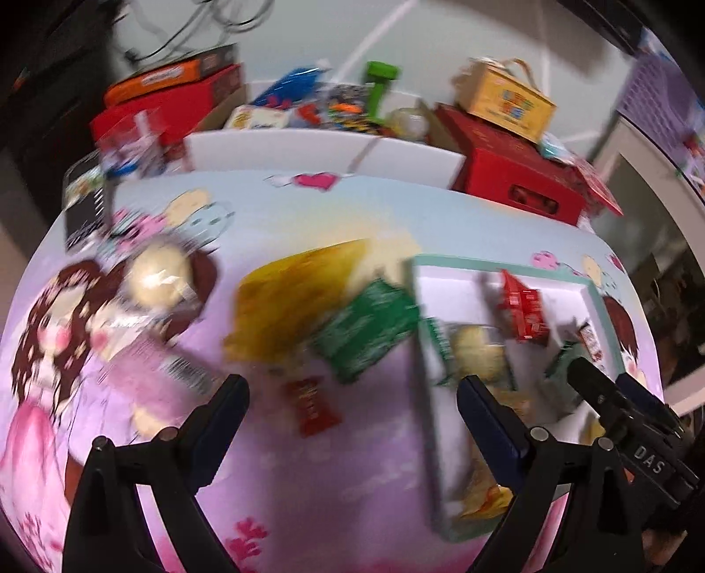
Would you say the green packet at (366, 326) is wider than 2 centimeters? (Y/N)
Y
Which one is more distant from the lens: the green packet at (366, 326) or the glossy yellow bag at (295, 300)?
the green packet
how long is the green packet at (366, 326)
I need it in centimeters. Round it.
8 centimeters
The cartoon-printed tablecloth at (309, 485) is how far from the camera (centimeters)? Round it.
15 centimeters
